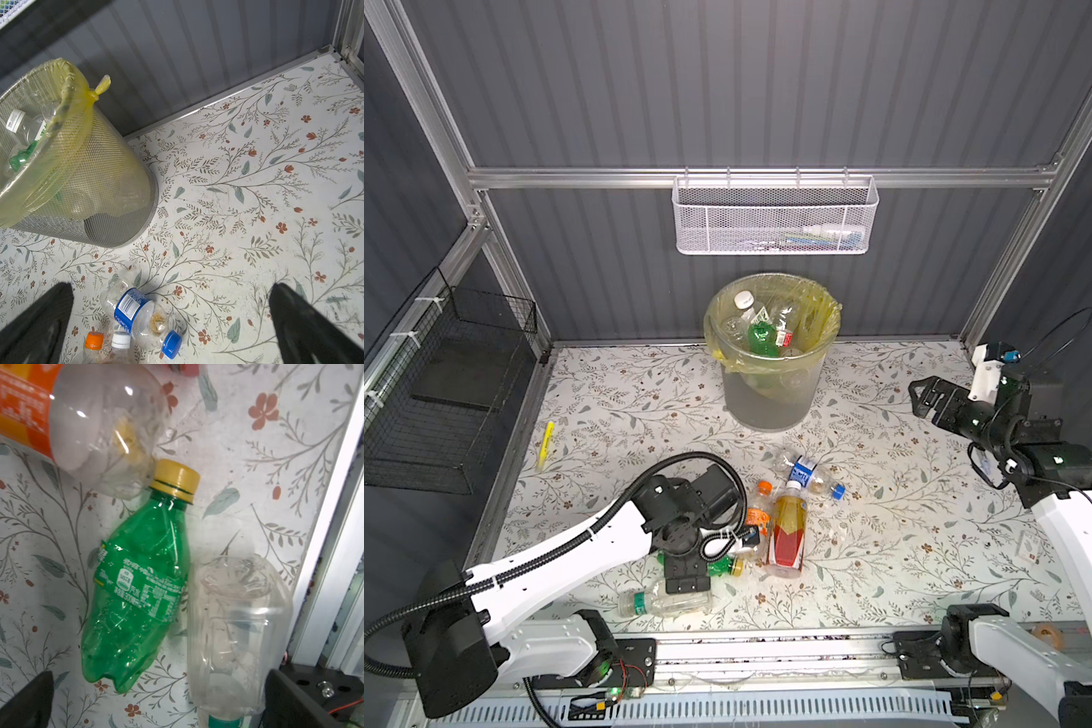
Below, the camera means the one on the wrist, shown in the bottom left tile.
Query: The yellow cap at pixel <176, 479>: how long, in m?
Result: 0.028 m
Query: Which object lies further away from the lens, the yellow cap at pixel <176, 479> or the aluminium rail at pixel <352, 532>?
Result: the aluminium rail
